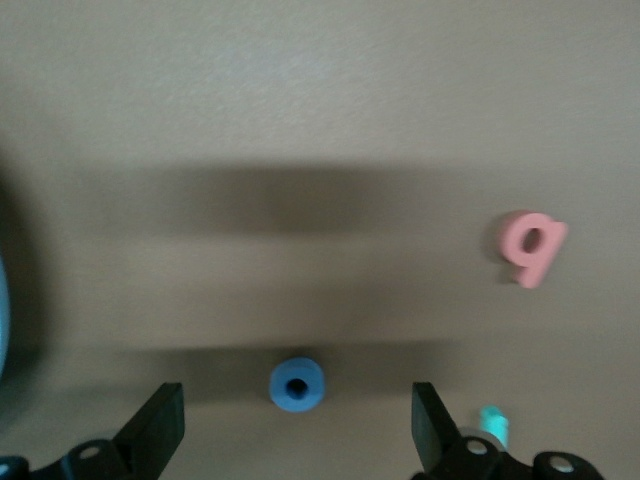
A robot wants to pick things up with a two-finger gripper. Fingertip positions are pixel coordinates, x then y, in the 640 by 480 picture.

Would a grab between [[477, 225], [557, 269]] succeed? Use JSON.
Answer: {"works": true}

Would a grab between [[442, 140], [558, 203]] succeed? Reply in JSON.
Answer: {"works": false, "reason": "slips"}

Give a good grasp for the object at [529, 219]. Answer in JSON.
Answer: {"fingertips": [[475, 228], [561, 262]]}

